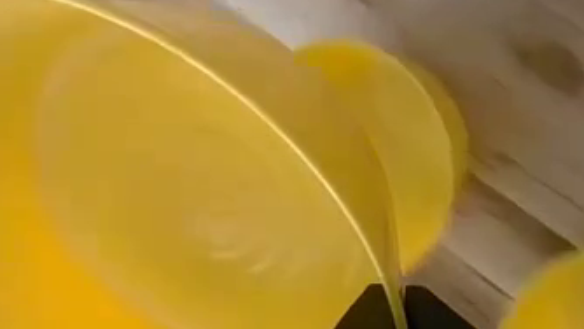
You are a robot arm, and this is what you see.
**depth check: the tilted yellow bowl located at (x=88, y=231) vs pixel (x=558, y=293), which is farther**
pixel (x=558, y=293)

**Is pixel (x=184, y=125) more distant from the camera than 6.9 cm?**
yes

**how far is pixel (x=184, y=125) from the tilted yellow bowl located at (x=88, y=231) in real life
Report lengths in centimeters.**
4.3 cm

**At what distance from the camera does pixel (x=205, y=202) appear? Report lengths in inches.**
5.9 in

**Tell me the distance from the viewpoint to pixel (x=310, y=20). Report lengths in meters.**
0.333 m

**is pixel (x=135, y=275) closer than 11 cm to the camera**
no

